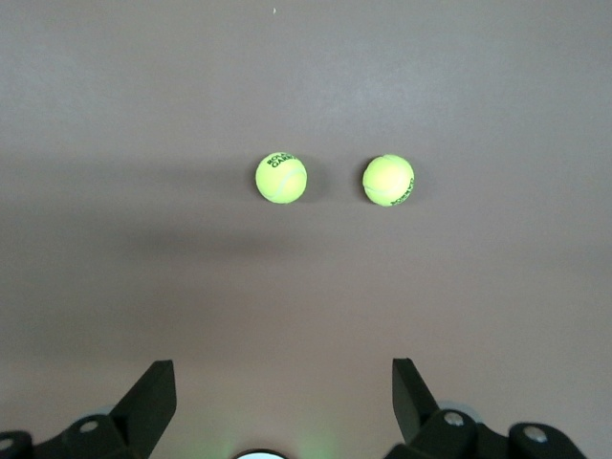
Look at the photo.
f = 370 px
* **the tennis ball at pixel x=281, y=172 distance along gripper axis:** 0.315 meters.
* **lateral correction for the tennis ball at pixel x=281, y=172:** Left.
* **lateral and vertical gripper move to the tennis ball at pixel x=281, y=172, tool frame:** 0.020 meters left / 0.097 meters up.
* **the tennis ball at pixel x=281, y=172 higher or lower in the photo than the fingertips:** Higher.
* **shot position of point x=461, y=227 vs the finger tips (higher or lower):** Higher.
